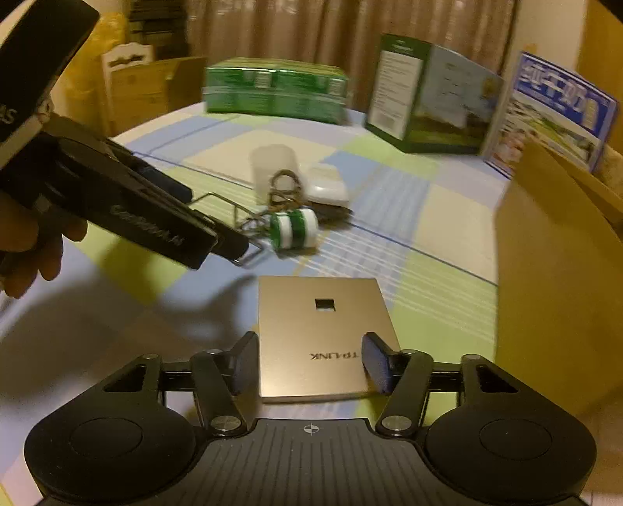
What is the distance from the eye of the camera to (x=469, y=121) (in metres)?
0.460

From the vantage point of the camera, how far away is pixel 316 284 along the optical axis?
16.8 cm

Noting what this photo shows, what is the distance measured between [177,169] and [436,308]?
1.030ft

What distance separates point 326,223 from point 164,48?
1.860m

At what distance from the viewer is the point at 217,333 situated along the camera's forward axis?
0.547 ft

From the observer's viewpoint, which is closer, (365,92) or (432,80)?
(432,80)

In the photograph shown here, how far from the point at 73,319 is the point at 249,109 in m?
0.470

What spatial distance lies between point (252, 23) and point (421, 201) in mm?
1581

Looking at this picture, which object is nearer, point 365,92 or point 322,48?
point 322,48

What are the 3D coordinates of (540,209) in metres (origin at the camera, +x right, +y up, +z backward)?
(0.188, 0.049, -0.182)

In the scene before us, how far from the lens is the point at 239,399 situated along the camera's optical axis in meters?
0.126

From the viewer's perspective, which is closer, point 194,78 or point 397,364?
point 397,364

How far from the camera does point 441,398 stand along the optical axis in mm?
146

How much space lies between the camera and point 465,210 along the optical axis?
336 millimetres

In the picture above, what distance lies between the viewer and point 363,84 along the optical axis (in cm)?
121.6

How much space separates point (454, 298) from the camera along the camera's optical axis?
0.716 feet

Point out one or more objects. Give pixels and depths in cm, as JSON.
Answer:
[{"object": "flat gold plate", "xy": [327, 331], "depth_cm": 14.6}]

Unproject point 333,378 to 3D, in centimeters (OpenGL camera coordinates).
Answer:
(1.0, -5.1, -12.8)
